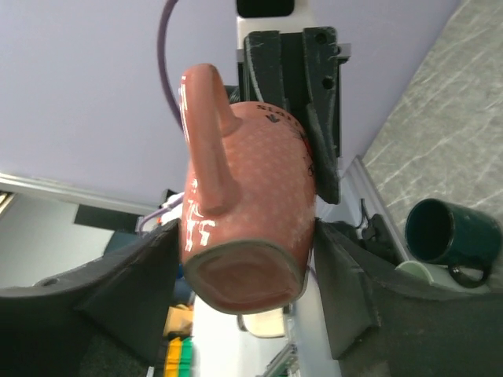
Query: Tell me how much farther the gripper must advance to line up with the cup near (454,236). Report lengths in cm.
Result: Still 12 centimeters.
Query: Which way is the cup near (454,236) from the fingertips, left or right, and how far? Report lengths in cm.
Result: About 25 centimeters to the right, I think.
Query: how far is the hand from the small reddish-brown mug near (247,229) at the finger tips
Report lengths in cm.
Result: Around 4 centimeters, I'd say.
